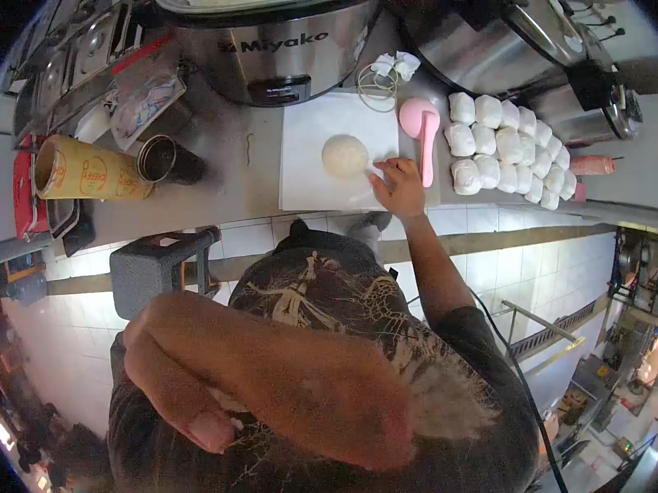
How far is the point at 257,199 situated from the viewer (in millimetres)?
532

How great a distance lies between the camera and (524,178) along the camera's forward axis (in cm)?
54.9

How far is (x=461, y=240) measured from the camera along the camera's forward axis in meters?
1.501

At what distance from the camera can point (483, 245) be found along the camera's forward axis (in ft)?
5.048

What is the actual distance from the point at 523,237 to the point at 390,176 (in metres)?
1.815

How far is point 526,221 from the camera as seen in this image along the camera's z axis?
146.2 centimetres

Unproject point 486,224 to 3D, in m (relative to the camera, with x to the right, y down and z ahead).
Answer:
(1.037, -0.156, 1.432)

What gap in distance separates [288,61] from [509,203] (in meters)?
1.620

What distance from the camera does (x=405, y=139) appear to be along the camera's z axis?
20.37 inches

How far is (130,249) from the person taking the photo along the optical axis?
28.92 inches

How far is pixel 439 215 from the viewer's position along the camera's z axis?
4.526ft

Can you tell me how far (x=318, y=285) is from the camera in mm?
353

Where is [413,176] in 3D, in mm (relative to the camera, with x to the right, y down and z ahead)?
(168, -142, 474)

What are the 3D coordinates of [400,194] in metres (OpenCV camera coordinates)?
(0.140, -0.103, 0.476)

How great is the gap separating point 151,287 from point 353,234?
963 millimetres
